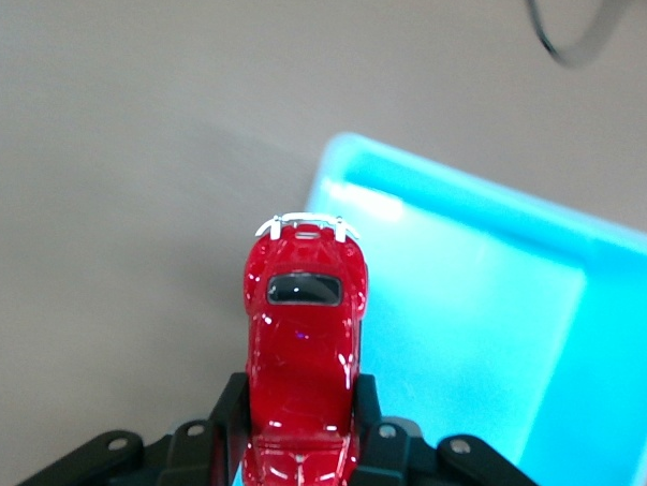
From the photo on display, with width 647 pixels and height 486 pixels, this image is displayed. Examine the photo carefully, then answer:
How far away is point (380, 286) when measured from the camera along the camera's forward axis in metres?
0.337

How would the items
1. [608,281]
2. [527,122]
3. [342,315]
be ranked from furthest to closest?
[527,122] > [608,281] > [342,315]

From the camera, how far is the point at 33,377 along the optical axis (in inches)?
13.07

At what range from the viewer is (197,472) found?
0.306 ft

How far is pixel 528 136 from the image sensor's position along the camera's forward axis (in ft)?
1.106

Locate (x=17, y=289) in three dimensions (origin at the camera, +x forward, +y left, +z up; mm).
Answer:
(330, 242, -37)

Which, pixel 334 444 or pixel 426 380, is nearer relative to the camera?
pixel 334 444

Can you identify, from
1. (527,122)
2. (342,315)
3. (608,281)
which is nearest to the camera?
(342,315)

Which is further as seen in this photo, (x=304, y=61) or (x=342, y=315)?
(x=304, y=61)

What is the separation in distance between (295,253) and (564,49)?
0.328 m

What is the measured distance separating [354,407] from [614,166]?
33.1 cm

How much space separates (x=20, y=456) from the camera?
1.095 ft

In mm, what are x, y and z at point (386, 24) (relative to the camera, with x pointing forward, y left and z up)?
(331, -51, 175)

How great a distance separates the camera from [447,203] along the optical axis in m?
0.295

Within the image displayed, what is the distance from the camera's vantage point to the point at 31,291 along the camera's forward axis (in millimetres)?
330

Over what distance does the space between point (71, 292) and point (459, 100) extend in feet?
1.140

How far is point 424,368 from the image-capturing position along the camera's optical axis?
1.118 feet

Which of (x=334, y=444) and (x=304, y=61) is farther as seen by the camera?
(x=304, y=61)

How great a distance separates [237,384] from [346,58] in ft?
0.900

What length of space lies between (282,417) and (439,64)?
0.991 ft

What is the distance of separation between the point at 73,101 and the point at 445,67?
29.6 cm

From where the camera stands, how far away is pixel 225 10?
328 millimetres

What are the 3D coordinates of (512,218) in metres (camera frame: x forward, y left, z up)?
(0.273, -0.126, 0.016)
